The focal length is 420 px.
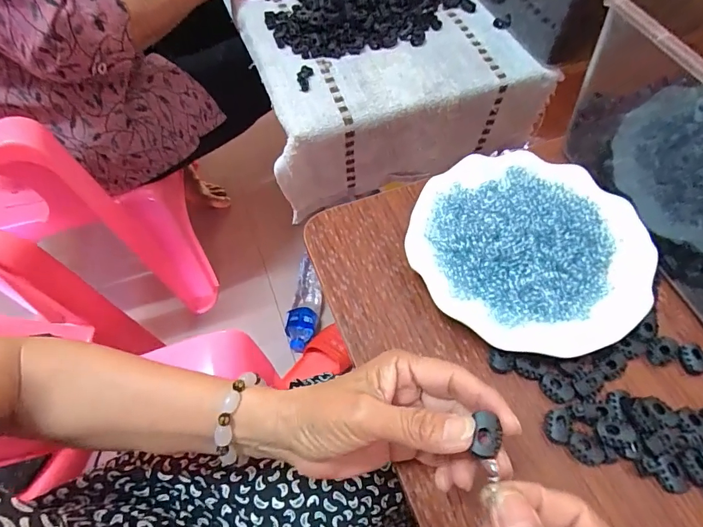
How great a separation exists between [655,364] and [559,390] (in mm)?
81

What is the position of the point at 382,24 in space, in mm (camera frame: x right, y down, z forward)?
(40, -304, 538)

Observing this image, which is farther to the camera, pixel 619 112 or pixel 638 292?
pixel 619 112

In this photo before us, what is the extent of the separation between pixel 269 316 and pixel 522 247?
0.695 metres

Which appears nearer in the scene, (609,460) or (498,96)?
(609,460)

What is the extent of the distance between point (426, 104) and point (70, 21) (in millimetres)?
391

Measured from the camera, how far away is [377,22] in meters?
0.538

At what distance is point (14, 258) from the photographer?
434mm

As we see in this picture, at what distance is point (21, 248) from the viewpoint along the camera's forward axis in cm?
43.4

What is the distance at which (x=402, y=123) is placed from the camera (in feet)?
1.651

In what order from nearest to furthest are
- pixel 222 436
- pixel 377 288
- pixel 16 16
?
pixel 222 436 < pixel 377 288 < pixel 16 16

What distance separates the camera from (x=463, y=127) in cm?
55.0

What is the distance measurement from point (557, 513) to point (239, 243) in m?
0.957

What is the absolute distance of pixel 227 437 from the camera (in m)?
0.265

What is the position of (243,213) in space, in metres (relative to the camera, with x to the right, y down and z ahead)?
(-0.265, -0.123, 1.039)

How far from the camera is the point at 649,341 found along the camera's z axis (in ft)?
1.031

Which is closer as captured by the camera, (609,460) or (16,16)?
(609,460)

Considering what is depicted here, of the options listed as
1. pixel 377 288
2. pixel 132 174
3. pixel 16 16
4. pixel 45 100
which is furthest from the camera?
pixel 132 174

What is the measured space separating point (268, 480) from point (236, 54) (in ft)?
2.061

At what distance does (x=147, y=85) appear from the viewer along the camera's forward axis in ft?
1.891

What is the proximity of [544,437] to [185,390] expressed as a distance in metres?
0.243

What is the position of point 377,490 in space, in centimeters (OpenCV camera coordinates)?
(2.3, 20.0, 37.4)

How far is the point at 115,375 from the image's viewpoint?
0.294m
